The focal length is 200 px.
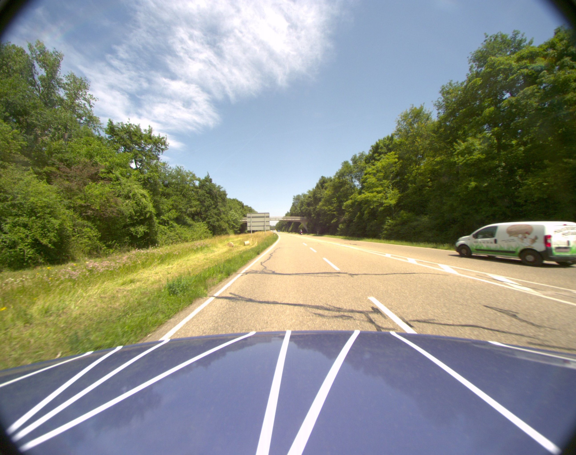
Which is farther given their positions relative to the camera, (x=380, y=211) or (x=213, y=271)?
(x=380, y=211)

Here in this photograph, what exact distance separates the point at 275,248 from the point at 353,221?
2729cm

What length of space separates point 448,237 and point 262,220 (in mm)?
27250

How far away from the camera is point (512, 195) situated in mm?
14977

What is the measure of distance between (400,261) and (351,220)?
1320 inches

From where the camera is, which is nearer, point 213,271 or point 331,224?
point 213,271

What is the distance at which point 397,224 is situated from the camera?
26.1 m

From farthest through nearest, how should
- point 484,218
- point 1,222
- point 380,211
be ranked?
1. point 380,211
2. point 484,218
3. point 1,222

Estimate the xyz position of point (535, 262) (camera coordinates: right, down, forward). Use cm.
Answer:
(908, 119, 744)

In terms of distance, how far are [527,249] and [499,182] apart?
10.4m

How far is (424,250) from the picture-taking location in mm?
14199

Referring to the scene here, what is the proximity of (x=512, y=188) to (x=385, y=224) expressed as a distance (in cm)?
1326

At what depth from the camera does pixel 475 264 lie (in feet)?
28.2

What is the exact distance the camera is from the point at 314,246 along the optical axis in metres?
17.9

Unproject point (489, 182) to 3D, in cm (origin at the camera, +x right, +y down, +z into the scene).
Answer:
(1410, -331, 1423)

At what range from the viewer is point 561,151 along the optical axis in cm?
1261

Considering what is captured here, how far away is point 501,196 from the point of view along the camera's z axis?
13819 millimetres

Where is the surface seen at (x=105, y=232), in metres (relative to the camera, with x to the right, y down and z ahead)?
(-14.54, 0.26, 16.03)

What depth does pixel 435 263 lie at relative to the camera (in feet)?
29.3

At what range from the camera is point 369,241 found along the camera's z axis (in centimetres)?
2486

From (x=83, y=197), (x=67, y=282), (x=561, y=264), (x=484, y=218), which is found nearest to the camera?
(x=67, y=282)

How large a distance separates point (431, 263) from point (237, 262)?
29.0 feet

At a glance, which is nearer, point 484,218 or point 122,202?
point 484,218
